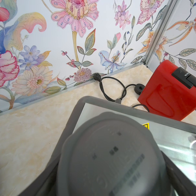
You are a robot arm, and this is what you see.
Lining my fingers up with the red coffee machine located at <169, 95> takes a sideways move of 21 cm to the right.
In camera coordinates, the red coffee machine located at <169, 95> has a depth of 40 cm.
